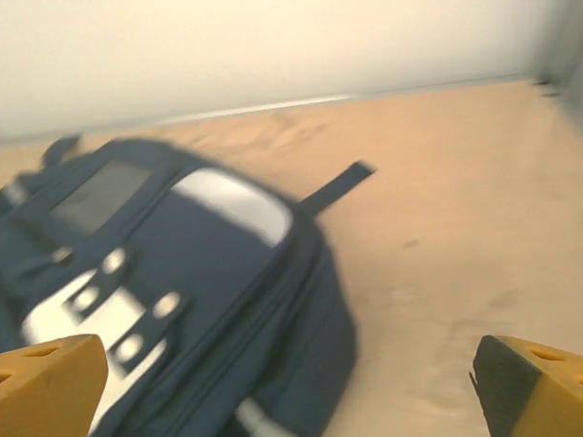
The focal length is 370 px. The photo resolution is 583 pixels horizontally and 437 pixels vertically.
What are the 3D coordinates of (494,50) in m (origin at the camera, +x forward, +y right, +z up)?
(0.563, 0.308, 0.255)

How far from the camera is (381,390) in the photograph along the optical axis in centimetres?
26.7

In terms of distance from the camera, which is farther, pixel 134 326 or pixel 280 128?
pixel 280 128

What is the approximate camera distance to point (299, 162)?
0.44 metres

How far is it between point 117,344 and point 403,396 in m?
0.20

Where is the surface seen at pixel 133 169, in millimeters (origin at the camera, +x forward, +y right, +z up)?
(345, -147, 45)

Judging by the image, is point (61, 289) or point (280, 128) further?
point (280, 128)

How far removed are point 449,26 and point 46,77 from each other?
0.61 meters

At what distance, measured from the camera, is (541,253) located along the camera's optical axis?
32.4cm

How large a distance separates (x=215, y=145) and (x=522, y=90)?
0.41 m

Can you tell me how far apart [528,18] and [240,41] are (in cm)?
41.1

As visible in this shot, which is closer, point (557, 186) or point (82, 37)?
point (557, 186)

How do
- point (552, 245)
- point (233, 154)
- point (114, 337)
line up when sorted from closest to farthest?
point (114, 337) → point (552, 245) → point (233, 154)

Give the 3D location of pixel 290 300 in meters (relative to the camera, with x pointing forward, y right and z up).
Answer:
(0.239, -0.001, -0.052)

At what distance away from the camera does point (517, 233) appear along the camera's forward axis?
0.34 m

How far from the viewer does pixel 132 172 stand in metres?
0.34

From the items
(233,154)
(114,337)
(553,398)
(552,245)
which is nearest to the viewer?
(553,398)

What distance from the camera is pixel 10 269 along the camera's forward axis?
0.907ft

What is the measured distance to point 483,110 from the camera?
469 millimetres

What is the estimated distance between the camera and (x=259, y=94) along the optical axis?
23.79 inches

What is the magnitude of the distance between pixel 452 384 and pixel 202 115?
50.0cm

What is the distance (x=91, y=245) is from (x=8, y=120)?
0.51 meters

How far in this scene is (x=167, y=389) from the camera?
20.7cm
